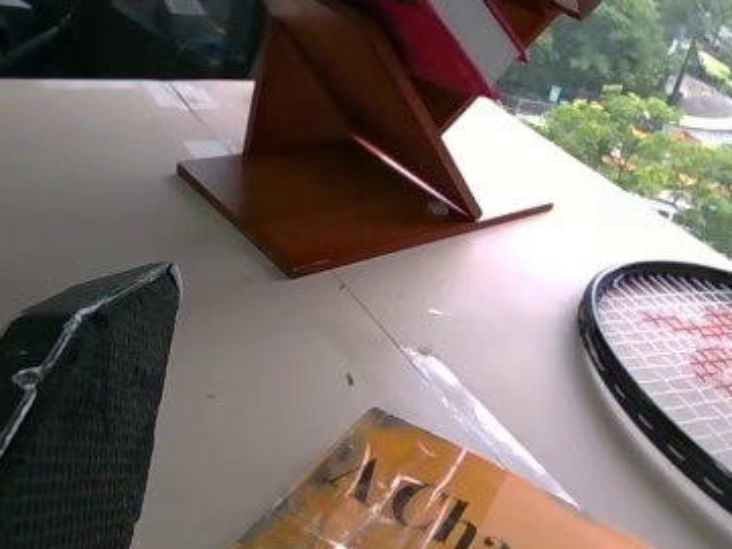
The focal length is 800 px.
what is distance of the surface at (x=684, y=535) to the camera
Use mm. Answer in JSON.
=> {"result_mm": 402}
From where this photo was taken, how far away is the surface at (x=593, y=428) (mm)? Answer in JSON.
=> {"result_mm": 454}
What's the extra depth of the surface at (x=499, y=246) beyond the surface at (x=475, y=385) (mm)? Answer in JSON.
=> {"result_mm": 146}
What distance is the surface at (x=323, y=495) from the camera at (mm)? Answer in JSON.
=> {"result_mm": 352}
Say the depth of the surface at (x=507, y=511). Use mm. Answer in JSON.
=> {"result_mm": 360}
Camera-to-surface at (x=203, y=187) range (mm)? Answer in JSON.
=> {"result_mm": 592}
